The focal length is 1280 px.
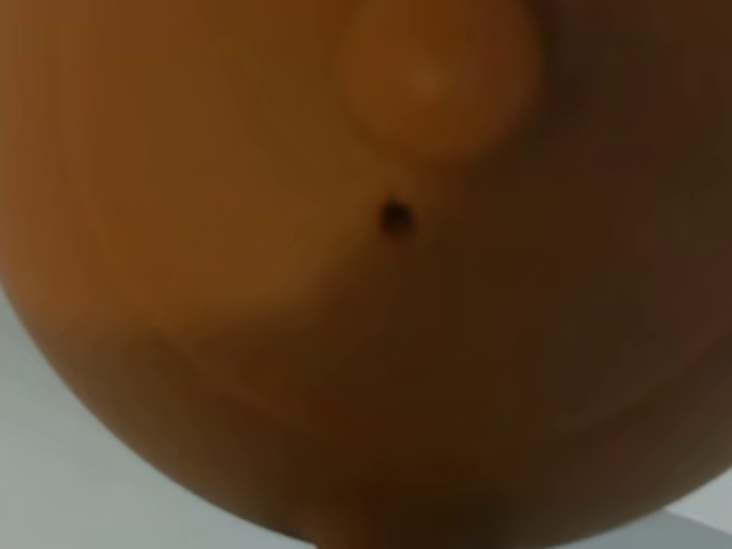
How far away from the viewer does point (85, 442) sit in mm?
433

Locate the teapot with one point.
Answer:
(446, 169)

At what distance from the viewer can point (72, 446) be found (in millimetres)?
433

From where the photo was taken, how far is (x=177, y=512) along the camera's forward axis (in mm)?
425

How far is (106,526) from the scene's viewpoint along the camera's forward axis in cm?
42.1

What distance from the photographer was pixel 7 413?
43.7 cm

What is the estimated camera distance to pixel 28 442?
17.04 inches

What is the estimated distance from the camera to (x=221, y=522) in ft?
1.391

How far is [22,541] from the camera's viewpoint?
0.419 meters
